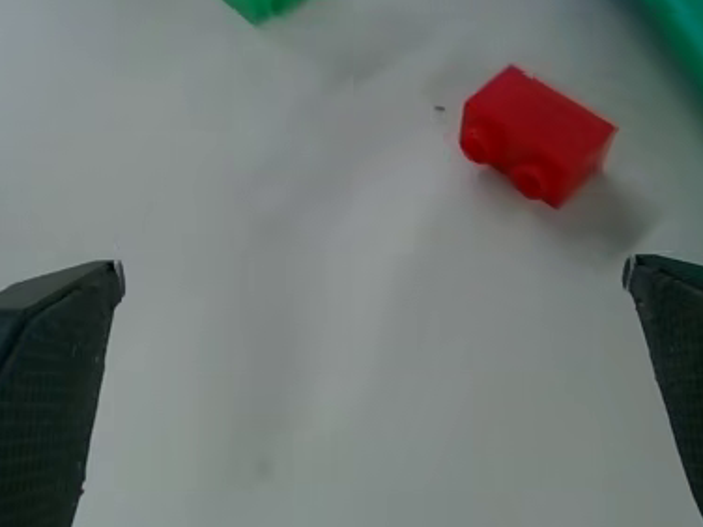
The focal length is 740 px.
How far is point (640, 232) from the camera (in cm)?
18.0
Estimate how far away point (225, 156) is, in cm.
20.2
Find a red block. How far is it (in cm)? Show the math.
Position in the image: (526, 129)
Edges: (508, 174), (559, 94)
Size in the image = sqrt((559 - 508)^2 + (174 - 94)^2) = 95 px
Physical size ≈ 2.3 cm
Distance = focal length * physical size / size in the image = 740 * 2.3 / 95 = 17.9 cm
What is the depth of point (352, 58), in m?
0.222
